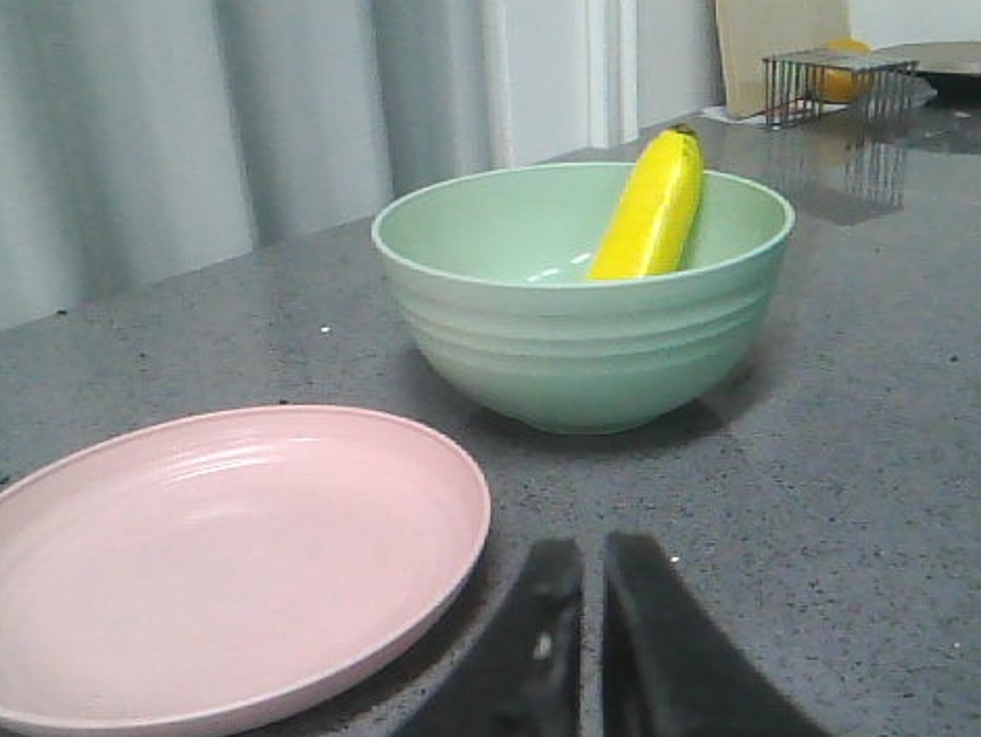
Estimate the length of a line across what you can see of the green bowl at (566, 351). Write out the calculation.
Physical size ≈ 16.2 cm
Edges: (395, 297), (769, 297)
Apparent size = 769 − 395 = 374 px
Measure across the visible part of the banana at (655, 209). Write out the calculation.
Physical size ≈ 3.8 cm
Edges: (623, 195), (690, 225)
Apparent size = √((690 − 623)² + (225 − 195)²) = 73 px
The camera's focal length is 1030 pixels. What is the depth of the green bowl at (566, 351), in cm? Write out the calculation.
Depth = focal length × physical size / apparent size = 1030 × 16.2 / 374 = 44.6 cm
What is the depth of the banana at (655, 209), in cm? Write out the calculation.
Depth = focal length × physical size / apparent size = 1030 × 3.8 / 73 = 53.6 cm
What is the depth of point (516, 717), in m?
0.074
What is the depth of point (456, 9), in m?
0.869
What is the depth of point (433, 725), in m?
0.073
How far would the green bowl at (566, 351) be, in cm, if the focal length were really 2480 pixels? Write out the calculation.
Depth = focal length × physical size / apparent size = 2480 × 16.2 / 374 = 107.4 cm
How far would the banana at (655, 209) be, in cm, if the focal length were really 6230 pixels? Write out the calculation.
Depth = focal length × physical size / apparent size = 6230 × 3.8 / 73 = 324.3 cm
